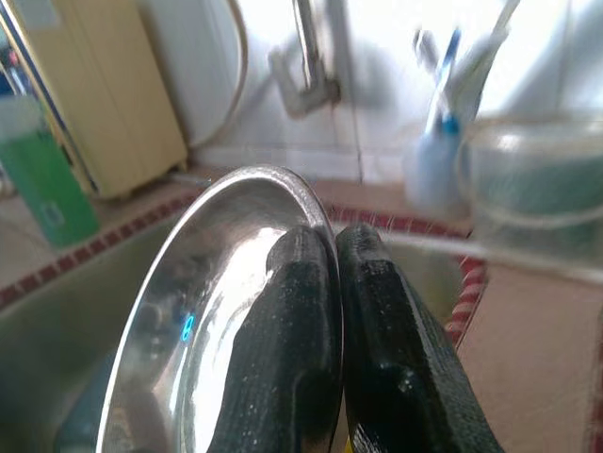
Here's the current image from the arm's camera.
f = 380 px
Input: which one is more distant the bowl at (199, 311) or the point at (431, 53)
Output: the point at (431, 53)
